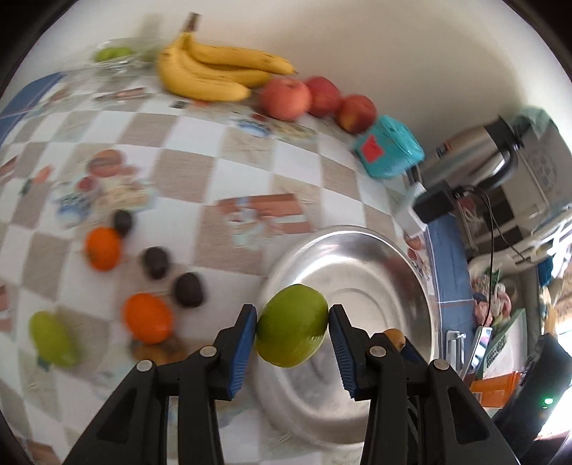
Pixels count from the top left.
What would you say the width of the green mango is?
Close to 1.5 inches.

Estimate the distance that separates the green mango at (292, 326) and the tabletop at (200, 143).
I'd say 8.8 inches.

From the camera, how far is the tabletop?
It's roughly 8.6 inches from the lens.

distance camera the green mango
I'd estimate 4.3 inches.

